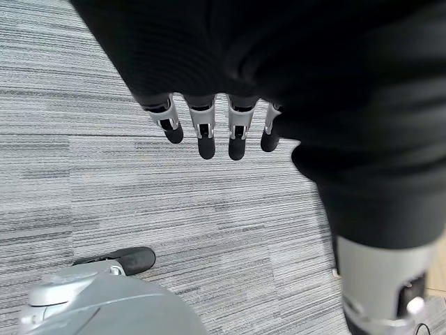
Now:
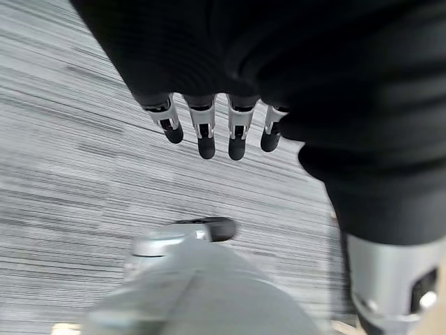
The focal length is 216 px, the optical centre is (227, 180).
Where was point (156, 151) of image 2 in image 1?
[111, 156]
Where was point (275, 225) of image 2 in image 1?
[256, 199]
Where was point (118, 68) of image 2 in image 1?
on the gripper
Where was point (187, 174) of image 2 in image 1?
[152, 173]
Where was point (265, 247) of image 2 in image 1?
[251, 223]
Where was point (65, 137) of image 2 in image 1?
[5, 169]
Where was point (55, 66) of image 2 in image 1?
out of view
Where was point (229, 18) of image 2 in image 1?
on the gripper
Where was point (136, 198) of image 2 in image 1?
[104, 213]
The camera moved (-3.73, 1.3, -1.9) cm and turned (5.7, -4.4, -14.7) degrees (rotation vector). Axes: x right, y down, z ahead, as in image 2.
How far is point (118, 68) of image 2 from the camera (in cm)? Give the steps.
Match in image 1: it moves with the camera, so can't triangulate
Depth by eye: about 7.1 cm
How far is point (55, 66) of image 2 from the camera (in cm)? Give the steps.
Match in image 1: out of view, so can't triangulate
Depth by eye: about 55.4 cm
